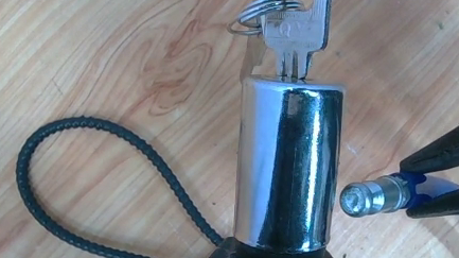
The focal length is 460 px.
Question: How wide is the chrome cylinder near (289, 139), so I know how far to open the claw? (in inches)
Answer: 0.9 inches

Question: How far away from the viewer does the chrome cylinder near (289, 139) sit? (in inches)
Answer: Estimated at 4.0 inches.

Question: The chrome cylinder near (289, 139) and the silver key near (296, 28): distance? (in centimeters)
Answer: 2.7 centimeters or so.

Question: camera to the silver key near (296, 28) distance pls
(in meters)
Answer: 0.106 meters.

